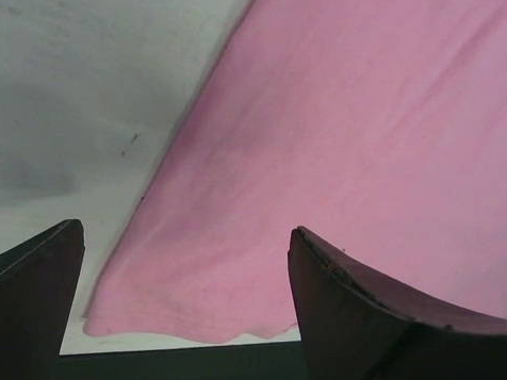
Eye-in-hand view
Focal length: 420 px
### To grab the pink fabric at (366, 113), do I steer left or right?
Right for the pink fabric at (366, 113).

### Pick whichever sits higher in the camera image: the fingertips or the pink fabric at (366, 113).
In the camera image, the pink fabric at (366, 113) appears higher than the fingertips.

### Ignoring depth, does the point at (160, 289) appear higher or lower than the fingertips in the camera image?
In the camera image, the point at (160, 289) appears lower than the fingertips.

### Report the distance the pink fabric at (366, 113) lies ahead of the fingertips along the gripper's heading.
About 6.9 centimetres, forward only.

